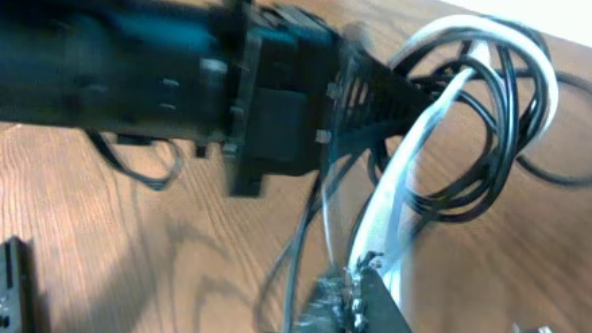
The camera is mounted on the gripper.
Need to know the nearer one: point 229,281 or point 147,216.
Point 229,281.
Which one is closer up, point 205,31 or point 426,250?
Point 205,31.
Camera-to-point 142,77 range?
~16.0 cm.
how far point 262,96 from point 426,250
~30.5 cm.
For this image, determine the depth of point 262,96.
~15.8 cm.
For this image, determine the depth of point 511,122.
~19.0 cm.
